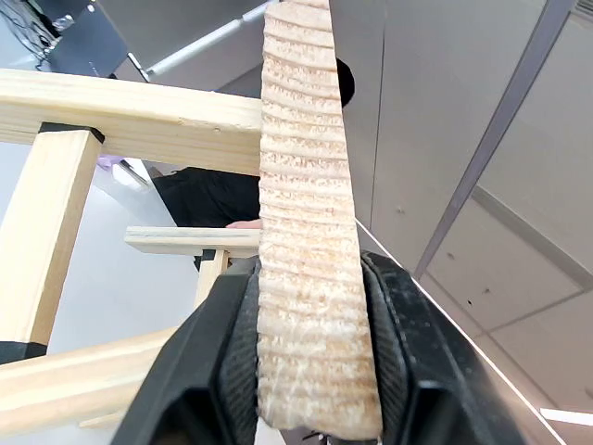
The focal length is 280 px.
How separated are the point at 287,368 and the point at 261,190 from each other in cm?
5.1

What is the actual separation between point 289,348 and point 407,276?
0.03 metres

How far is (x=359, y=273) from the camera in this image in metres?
0.07

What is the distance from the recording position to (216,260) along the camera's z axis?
0.682 feet

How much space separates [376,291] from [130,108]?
4.89 inches

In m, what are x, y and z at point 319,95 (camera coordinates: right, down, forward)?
(0.004, -0.052, 0.101)

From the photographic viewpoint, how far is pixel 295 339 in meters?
0.07

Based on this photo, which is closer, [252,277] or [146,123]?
[252,277]

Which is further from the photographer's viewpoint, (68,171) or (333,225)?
(68,171)

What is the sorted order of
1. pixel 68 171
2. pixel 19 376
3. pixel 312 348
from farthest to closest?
1. pixel 68 171
2. pixel 19 376
3. pixel 312 348

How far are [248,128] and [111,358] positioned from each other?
0.10 m

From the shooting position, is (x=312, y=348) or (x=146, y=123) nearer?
(x=312, y=348)

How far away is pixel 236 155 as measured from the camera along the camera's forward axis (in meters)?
0.13

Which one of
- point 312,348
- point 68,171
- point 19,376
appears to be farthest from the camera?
point 68,171

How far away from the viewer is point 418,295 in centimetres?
6.6

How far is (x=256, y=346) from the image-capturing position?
6.7 centimetres

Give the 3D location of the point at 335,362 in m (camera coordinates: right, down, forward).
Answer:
(0.007, 0.028, 0.066)

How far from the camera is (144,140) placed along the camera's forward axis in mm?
132

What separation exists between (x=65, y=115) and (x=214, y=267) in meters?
0.12

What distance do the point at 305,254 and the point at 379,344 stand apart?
0.03 meters

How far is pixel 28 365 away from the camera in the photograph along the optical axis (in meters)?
0.09

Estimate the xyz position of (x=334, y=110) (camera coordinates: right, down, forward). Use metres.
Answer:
(0.010, -0.046, 0.099)

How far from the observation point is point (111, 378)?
0.291 ft
